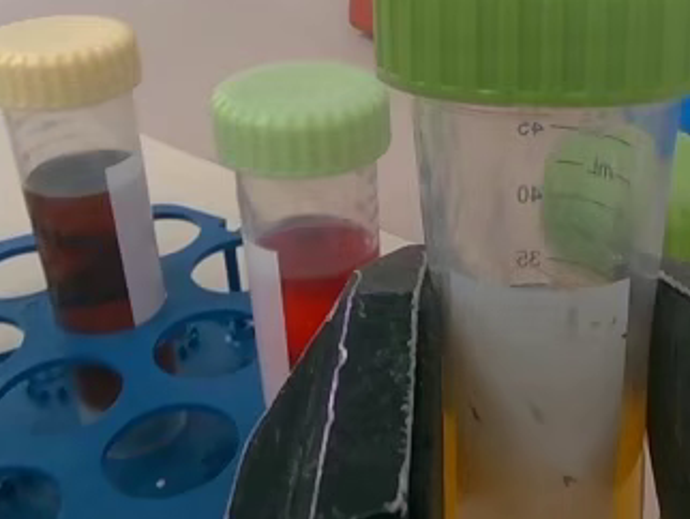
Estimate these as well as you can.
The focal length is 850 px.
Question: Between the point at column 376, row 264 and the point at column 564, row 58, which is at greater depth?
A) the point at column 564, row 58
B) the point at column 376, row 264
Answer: B) the point at column 376, row 264

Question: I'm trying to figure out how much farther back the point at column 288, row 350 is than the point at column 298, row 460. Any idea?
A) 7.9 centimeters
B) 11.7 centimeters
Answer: B) 11.7 centimeters

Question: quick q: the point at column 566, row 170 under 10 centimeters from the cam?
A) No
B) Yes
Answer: B) Yes

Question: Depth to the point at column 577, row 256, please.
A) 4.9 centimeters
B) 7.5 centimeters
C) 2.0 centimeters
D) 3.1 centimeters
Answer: B) 7.5 centimeters

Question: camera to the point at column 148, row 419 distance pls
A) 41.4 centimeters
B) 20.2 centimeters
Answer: B) 20.2 centimeters

